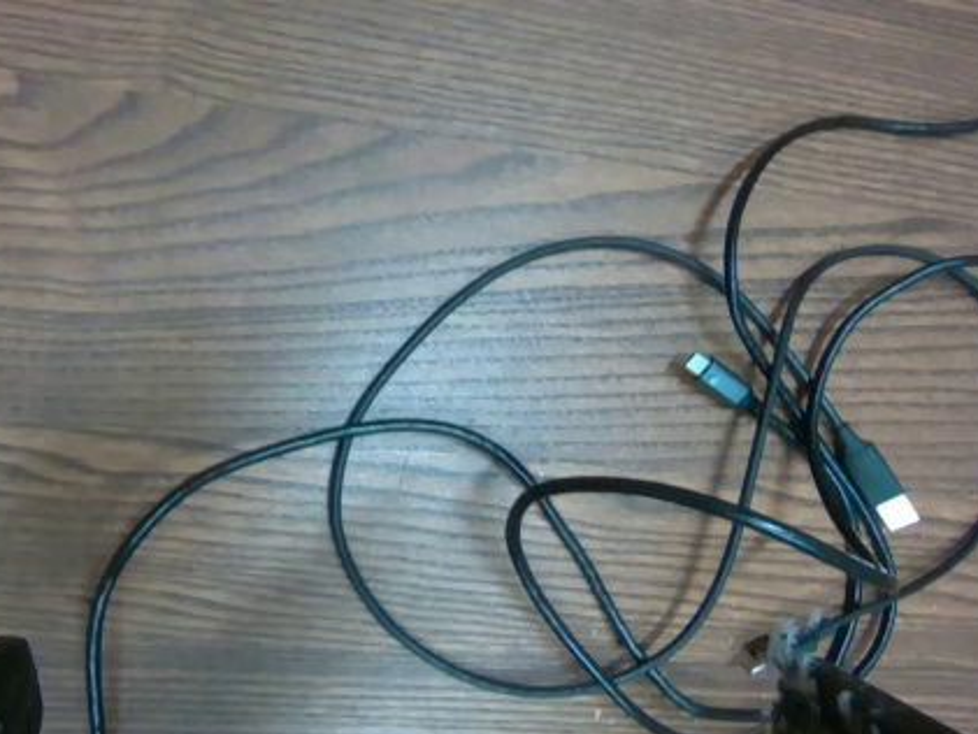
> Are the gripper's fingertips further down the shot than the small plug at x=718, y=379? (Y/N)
Y.
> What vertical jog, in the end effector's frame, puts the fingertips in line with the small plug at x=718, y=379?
4.5 cm down.
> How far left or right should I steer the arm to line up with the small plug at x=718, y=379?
11.9 cm to the right.
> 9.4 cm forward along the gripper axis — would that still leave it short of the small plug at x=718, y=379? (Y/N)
Y.
